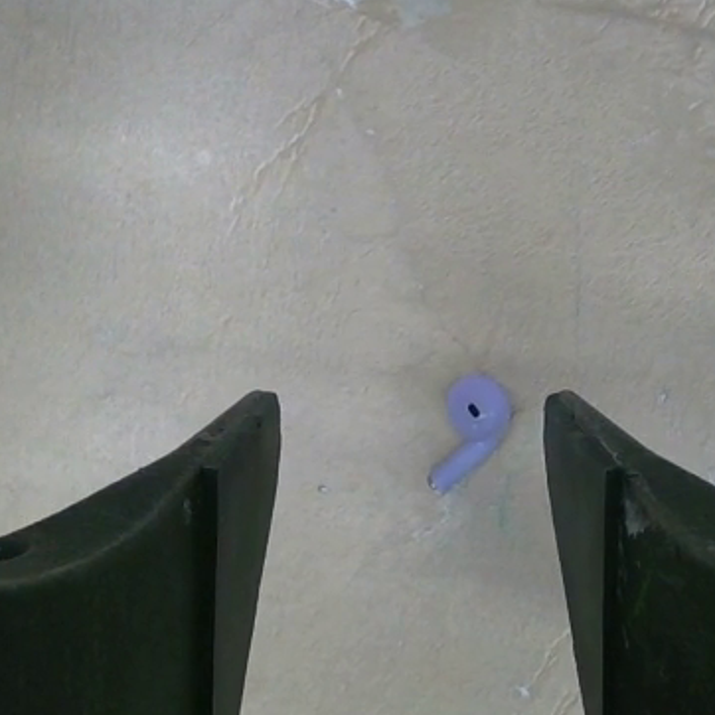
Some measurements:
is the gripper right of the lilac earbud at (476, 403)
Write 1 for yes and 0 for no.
0
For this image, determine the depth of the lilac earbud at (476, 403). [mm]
202 millimeters, roughly.
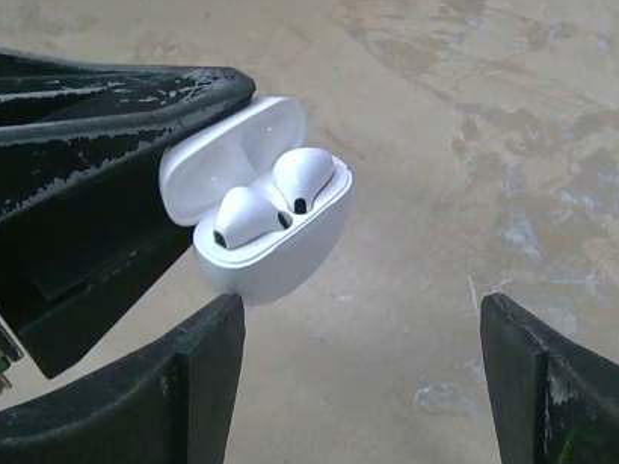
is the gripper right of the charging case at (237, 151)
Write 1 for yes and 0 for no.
1
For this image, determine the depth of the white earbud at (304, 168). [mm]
157 millimeters, roughly.
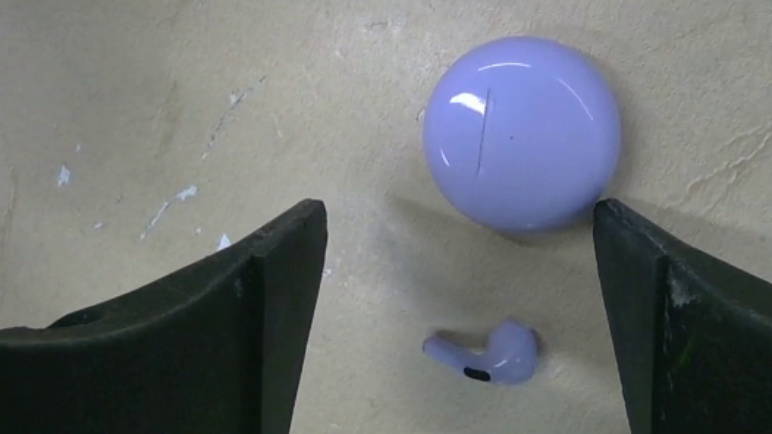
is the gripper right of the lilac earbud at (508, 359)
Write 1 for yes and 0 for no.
0
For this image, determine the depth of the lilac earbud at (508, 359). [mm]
155 millimeters, roughly.
